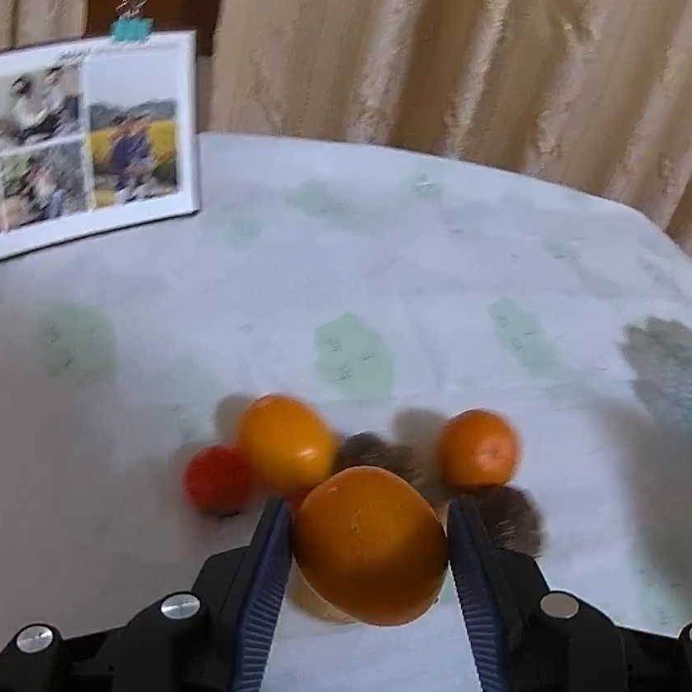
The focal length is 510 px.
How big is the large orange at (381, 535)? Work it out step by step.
Real span ≈ 3.5 cm
Edges: (325, 602), (419, 493)
Span in pixels = √((419 − 325)² + (602 − 493)²) = 144 px
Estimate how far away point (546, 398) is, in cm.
28.6
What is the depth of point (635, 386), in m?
0.318
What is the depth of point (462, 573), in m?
0.103
